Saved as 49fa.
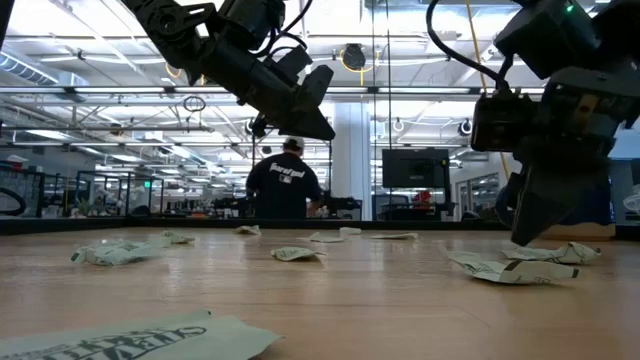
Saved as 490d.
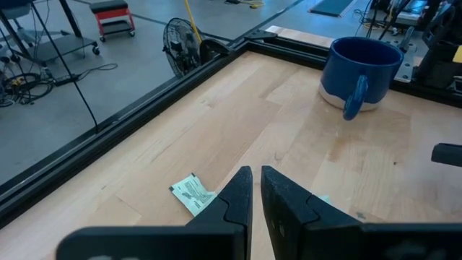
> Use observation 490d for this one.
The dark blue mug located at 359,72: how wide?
97 mm
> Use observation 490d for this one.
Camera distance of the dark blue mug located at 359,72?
328 mm
